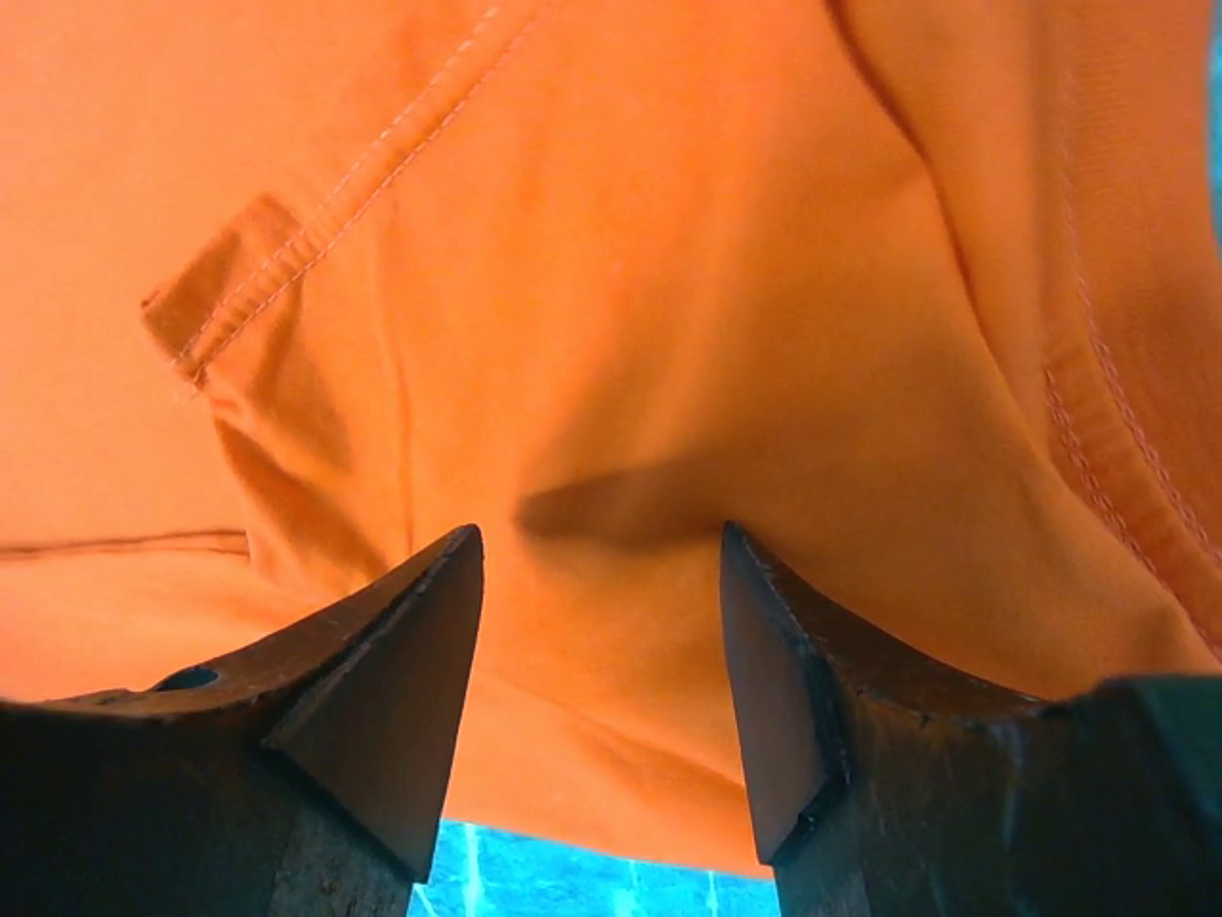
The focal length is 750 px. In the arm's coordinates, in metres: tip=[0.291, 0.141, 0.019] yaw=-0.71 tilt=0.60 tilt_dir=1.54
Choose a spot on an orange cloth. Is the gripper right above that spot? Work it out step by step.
Orange cloth: pixel (850, 277)
Where the gripper would land: (622, 521)
Offset right in the picture ≈ 0.039 m
Offset up in the picture ≈ 0.052 m
Picture right, in the arm's axes = (cos(yaw), sin(yaw)) = (cos(-0.71), sin(-0.71)) = (0.758, -0.652)
Picture up, in the arm's axes = (-sin(yaw), cos(yaw)) = (0.652, 0.758)
Move = offset right × picture right + offset up × picture up = 0.039 × (0.758, -0.652) + 0.052 × (0.652, 0.758) = (0.063, 0.014) m
Goal = tip + move = (0.291, 0.141) + (0.063, 0.014) = (0.354, 0.155) m
Length of the move = √(0.063² + 0.014²) = 0.065 m
Lined up (within 0.02 m)? 0.065 ≥ 0.02, so no
